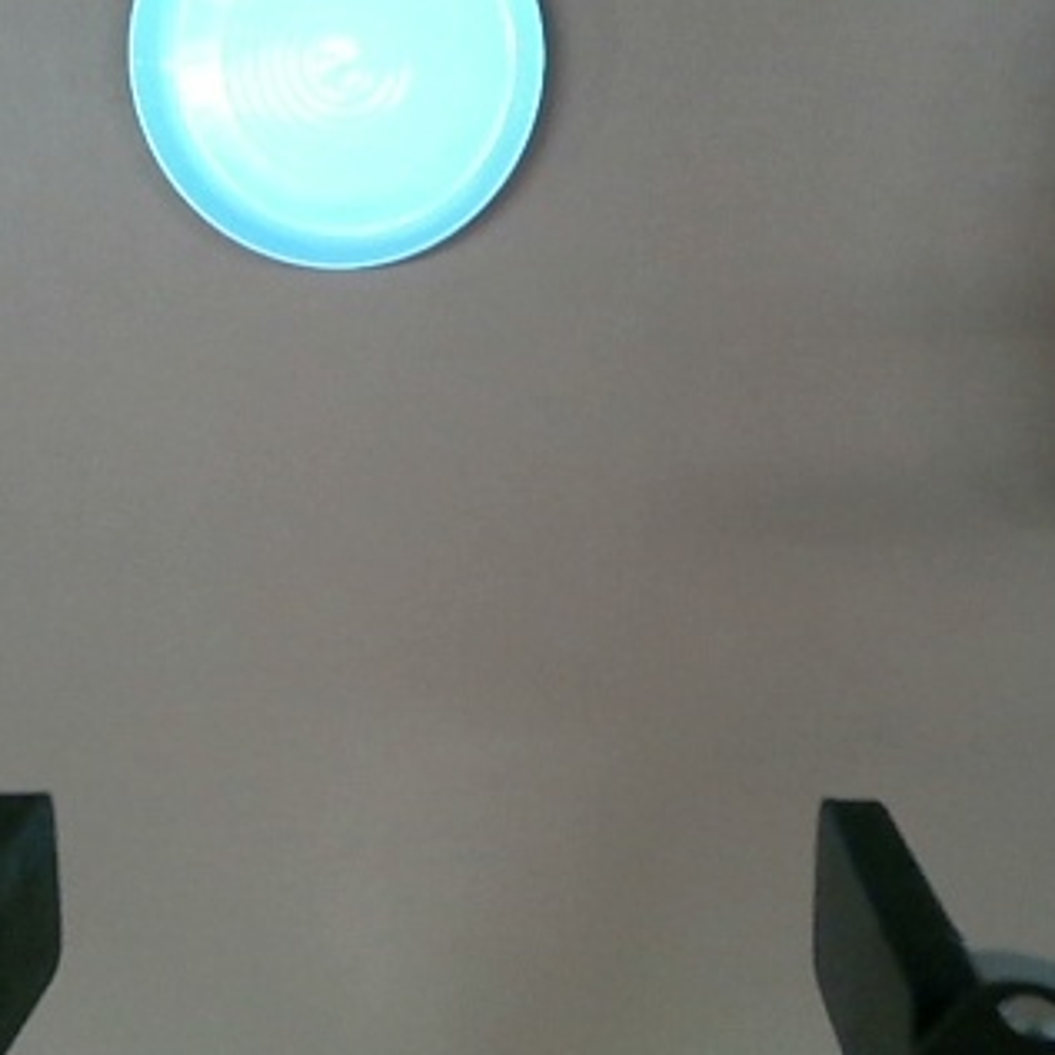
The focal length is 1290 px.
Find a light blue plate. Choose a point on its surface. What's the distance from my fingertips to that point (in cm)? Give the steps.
Where the fingertips would meet: pixel (435, 871), depth ≈ 16.4 cm
Light blue plate: pixel (331, 21), depth ≈ 57.7 cm
Forward = object depth − fingertip depth = 57.7 − 16.4 = 41.3 cm
Right of the fingertips ≈ -7.3 cm
Down from the fingertips ≈ -22.4 cm
Straight-line distance = √(forward² + right² + down²) = √(41.3² + (-7.3)² + (-22.4)²) = 47.5 cm
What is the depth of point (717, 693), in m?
0.627
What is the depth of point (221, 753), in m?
0.645
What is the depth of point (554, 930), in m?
0.652
